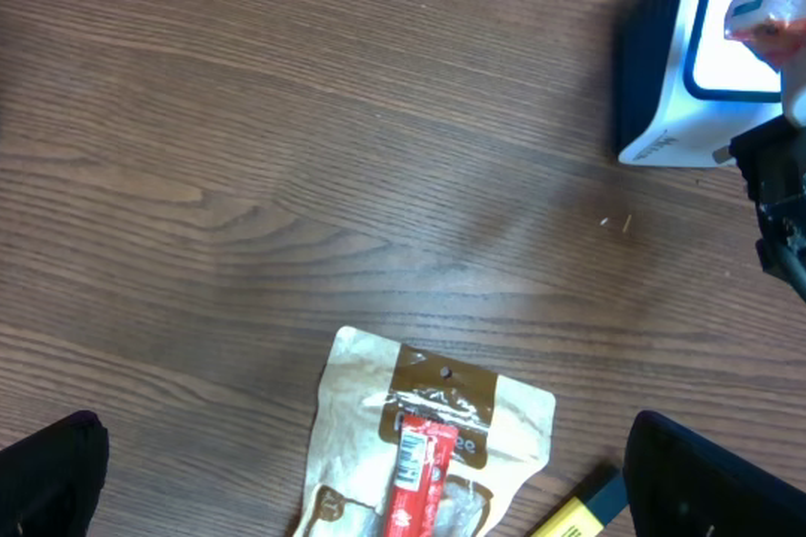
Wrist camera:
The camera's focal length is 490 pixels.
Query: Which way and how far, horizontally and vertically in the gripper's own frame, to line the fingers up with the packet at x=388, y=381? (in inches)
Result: right by 0.7 inches, then down by 5.2 inches
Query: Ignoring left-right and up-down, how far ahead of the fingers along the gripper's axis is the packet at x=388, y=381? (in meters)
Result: 0.181 meters
